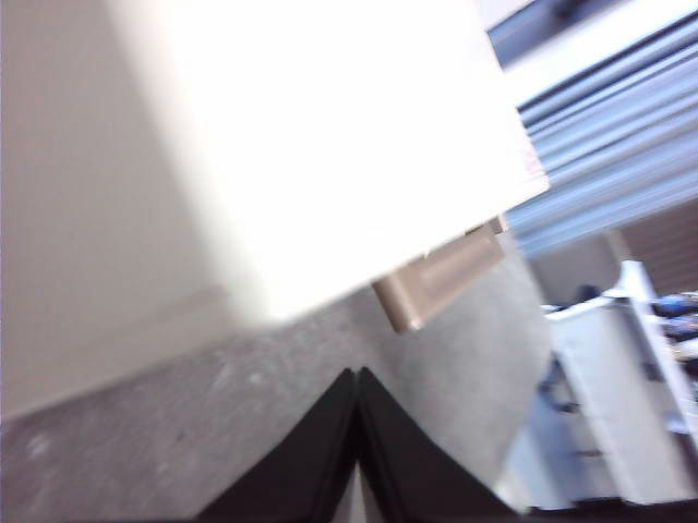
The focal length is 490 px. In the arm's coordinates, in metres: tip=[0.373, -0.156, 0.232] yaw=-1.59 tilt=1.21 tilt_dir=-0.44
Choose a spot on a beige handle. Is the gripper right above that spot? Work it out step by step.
Beige handle: at (436, 279)
Where the gripper would land: (37, 509)
Error right in the picture ≈ 0.064 m
Error up in the picture ≈ 0.071 m
Picture right, in the arm's axes = (cos(yaw), sin(yaw)) = (cos(-1.59), sin(-1.59)) = (-0.019, -1.000)
Picture up, in the arm's axes = (-sin(yaw), cos(yaw)) = (1.000, -0.019)
Move = error right × picture right + error up × picture up = 0.064 × (-0.019, -1.000) + 0.071 × (1.000, -0.019) = (0.070, -0.065) m
New position = tip + move = (0.373, -0.156) + (0.070, -0.065) = (0.443, -0.221) m
Distance to move = √(0.070² + (-0.065)²) = 0.096 m
Lined up (within 0.02 m)? 0.096 ≥ 0.02, so no
